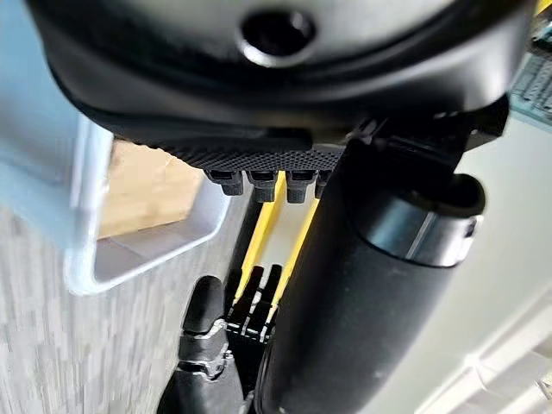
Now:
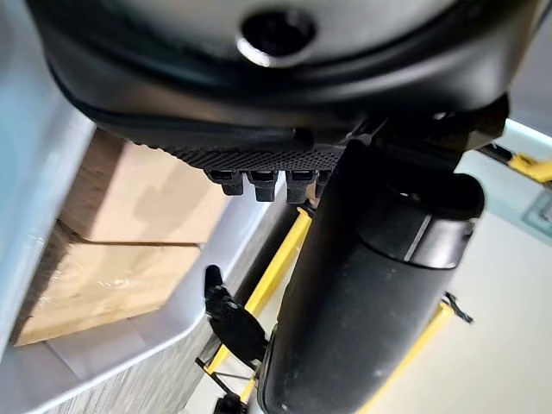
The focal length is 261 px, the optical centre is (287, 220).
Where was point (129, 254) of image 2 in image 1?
[156, 158]
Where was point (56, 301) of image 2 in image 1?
[111, 198]
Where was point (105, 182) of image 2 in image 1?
hidden
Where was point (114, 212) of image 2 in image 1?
hidden
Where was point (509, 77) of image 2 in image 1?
on the gripper
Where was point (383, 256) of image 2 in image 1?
on the gripper
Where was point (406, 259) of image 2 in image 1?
on the gripper
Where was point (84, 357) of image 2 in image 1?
[143, 245]
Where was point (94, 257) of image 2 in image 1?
[131, 158]
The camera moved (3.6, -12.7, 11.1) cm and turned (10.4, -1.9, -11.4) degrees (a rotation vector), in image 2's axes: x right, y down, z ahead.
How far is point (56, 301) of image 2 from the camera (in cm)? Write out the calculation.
Match in image 1: (111, 198)
Lens distortion: small
With the camera's turn undone = (111, 198) rotated by (-10.4, 1.9, 11.4) degrees = (128, 213)
Shift in y = 213 − 301 = -88 px
Pixels from centre = 213 − 220 = -7 px
Depth = (focal length × move down − pixels from centre × move ahead) ÷ shift = (261 × (-12.7) − (-7) × 11.1) ÷ (-88) = (-3314.7 − (-77.7)) ÷ (-88) = -3237 ÷ (-88) = 36.8 cm
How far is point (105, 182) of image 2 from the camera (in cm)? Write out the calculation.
Match in image 1: hidden, so can't triangulate
Depth ≈ 34.0 cm
